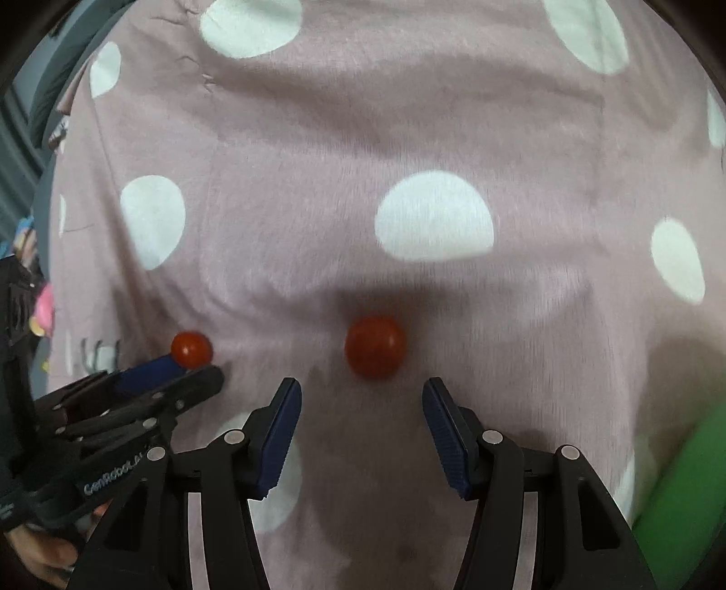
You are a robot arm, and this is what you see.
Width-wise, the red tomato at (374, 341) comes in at 0.028 m.
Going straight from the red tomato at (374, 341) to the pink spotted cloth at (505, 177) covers 0.123 m.
